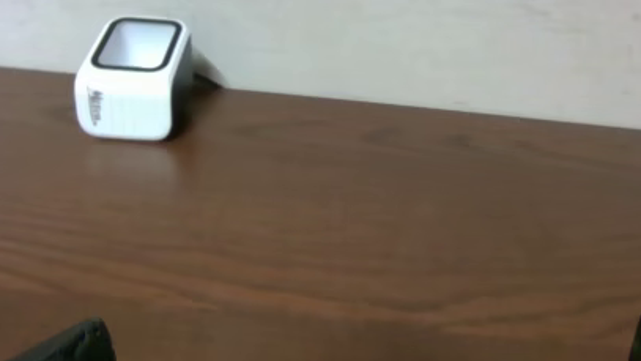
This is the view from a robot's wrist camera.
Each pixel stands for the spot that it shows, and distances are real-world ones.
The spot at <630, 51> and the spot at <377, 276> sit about 40.3 centimeters from each other.
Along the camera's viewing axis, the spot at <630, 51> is 52.6 centimeters out.
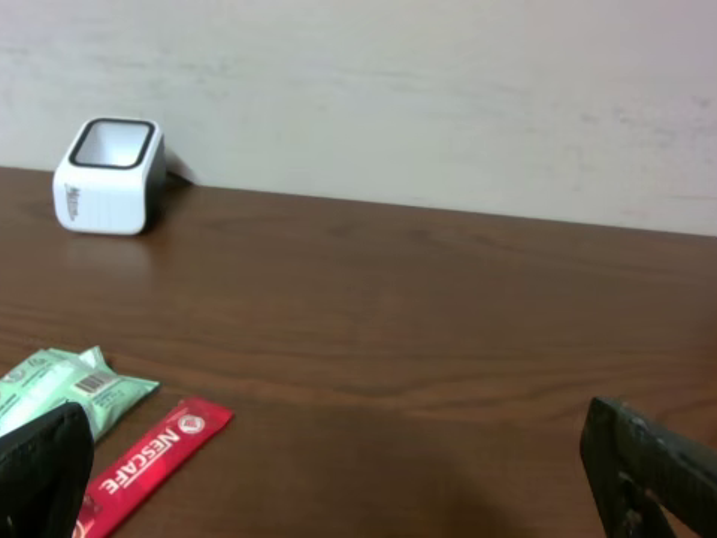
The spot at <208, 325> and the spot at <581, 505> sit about 27.7 centimeters from each other.
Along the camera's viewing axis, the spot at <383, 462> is 29.0 centimeters out.
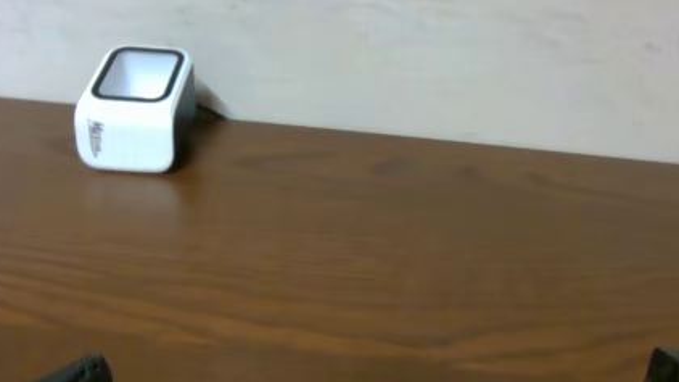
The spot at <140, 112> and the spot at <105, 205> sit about 8.6 centimeters from each other.
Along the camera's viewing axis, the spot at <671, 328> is 34.7 centimeters out.
